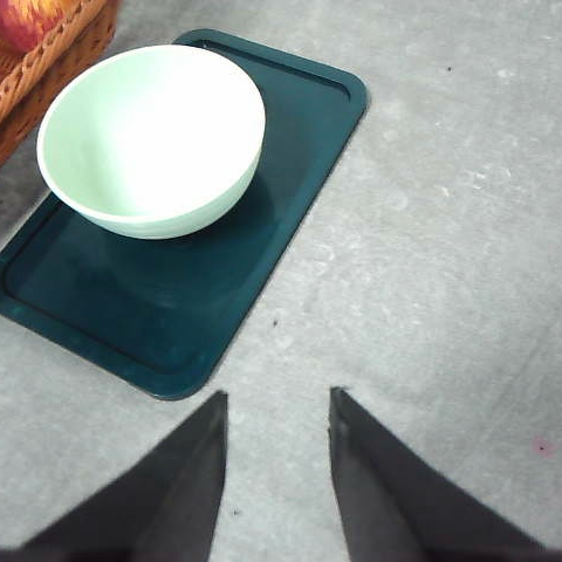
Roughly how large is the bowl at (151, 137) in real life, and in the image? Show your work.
Actual span ≈ 12.8 cm
Edges: (42, 122), (257, 157)
Span in the image = sqrt((257 - 42)^2 + (157 - 122)^2) = 218 px
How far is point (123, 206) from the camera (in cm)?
34.5
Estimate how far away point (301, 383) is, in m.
0.302
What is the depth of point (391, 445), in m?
0.095
